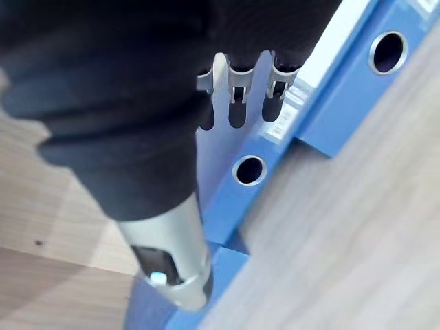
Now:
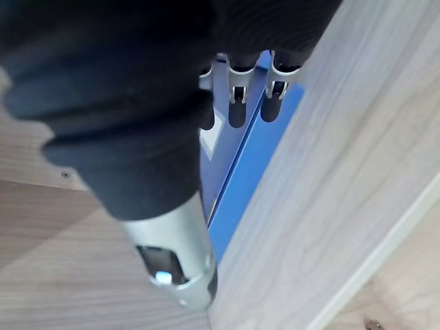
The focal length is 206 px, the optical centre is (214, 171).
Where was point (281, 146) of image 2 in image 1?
[237, 290]
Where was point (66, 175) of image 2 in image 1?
[39, 243]
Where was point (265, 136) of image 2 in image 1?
[220, 282]
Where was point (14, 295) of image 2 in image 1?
out of view
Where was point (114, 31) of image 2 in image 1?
on the gripper
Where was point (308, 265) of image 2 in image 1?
out of view
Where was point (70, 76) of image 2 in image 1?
on the gripper
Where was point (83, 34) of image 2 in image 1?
on the gripper
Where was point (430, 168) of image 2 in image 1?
out of view
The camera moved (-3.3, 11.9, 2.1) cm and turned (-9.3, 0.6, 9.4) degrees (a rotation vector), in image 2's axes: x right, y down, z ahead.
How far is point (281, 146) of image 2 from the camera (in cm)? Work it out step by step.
Match in image 1: (237, 290)
Lens distortion: small
With the camera's turn undone = (237, 290) rotated by (9.3, -0.6, -9.4) degrees = (248, 244)
Disparity in y = 244 − 146 = 98 px
Pixels from centre = 244 − 171 = 73 px
Depth = (focal length × move down − pixels from centre × move ahead) / disparity = (206 × 11.9 − 73 × 2.1) / 98 = (2451.4 − 153.3) / 98 = 2298.1 / 98 = 23.4 cm
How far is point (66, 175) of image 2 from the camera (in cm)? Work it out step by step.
Match in image 1: (39, 243)
Lens distortion: small
With the camera's turn undone = (39, 243) rotated by (9.3, -0.6, -9.4) degrees = (55, 234)
Disparity in y = 234 − 175 = 59 px
Pixels from centre = 234 − 171 = 63 px
Depth = (focal length × move down − pixels from centre × move ahead) / disparity = (206 × 11.9 − 63 × 2.1) / 59 = (2451.4 − 132.3) / 59 = 2319.1 / 59 = 39.3 cm
